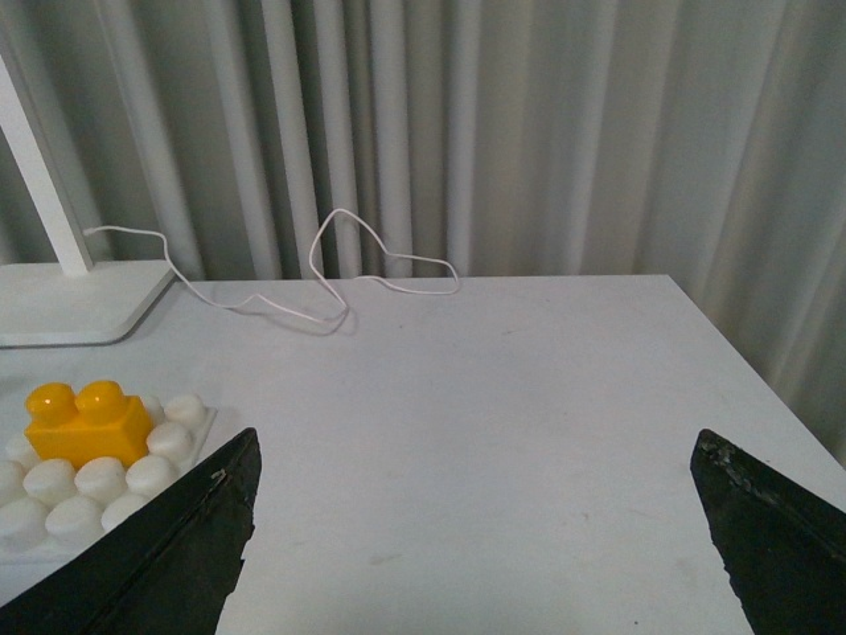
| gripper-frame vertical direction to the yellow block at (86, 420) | down |
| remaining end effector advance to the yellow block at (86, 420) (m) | 0.173 |
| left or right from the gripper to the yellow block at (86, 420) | left |
